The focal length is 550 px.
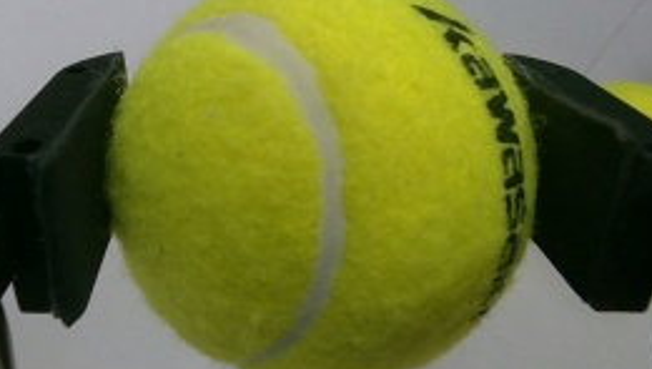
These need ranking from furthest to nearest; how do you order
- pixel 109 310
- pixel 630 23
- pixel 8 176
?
pixel 630 23
pixel 109 310
pixel 8 176

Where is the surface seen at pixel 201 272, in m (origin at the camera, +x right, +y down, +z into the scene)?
(-0.018, 0.013, 0.080)

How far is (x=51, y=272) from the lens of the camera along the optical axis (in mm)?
77

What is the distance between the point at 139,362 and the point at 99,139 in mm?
127

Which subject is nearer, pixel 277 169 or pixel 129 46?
pixel 277 169

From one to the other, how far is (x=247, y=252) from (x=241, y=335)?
15mm

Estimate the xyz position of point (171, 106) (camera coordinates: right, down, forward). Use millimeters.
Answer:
(-23, -11, 78)

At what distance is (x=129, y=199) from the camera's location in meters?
0.086

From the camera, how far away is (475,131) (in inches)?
3.03

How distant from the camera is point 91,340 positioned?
0.626 feet

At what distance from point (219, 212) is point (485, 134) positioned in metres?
0.039

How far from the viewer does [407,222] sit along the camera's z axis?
2.90 inches

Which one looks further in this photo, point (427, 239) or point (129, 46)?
point (129, 46)

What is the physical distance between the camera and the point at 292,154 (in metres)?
0.072

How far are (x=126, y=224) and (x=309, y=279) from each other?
3.3 centimetres

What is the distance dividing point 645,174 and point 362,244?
0.134 ft

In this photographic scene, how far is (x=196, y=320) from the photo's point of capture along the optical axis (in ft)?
0.280

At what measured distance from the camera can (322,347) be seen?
0.268 ft

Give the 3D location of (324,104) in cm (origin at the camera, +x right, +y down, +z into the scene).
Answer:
(0.0, -1.1, 7.1)

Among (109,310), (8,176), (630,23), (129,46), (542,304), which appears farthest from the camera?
(630,23)

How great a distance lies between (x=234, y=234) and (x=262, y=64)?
24 millimetres

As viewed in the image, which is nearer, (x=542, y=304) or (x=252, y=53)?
(x=252, y=53)

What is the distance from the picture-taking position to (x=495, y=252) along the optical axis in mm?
81
